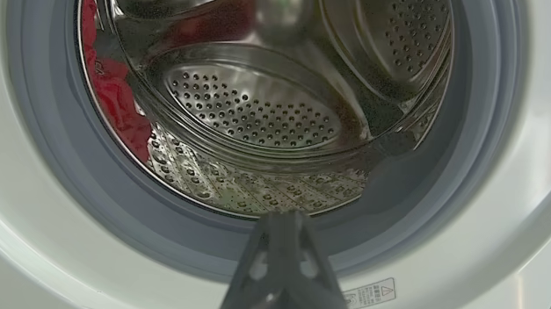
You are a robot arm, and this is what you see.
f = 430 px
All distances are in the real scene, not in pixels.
The segment joining the spot at pixel [233, 104] and the spot at pixel [97, 205] has a length of 40.8 cm.
Between the spot at pixel [264, 105] and the spot at pixel [97, 205], the one that comes first in depth is the spot at pixel [97, 205].
Along the camera's viewing axis, the spot at pixel [233, 104] is 74.2 cm out.
